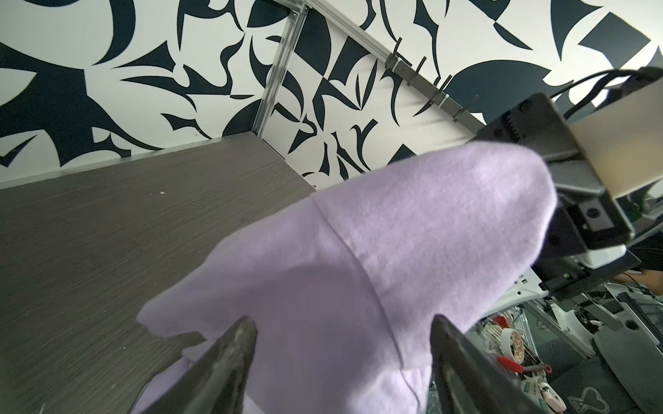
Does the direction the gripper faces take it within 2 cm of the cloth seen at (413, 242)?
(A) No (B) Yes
(A) No
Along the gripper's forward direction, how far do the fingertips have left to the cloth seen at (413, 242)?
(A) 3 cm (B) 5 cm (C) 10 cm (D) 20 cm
(A) 3 cm
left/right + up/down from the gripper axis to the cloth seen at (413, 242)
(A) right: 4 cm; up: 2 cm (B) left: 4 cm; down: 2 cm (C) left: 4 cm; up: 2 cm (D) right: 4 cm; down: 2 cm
(A) right: 4 cm; up: 2 cm
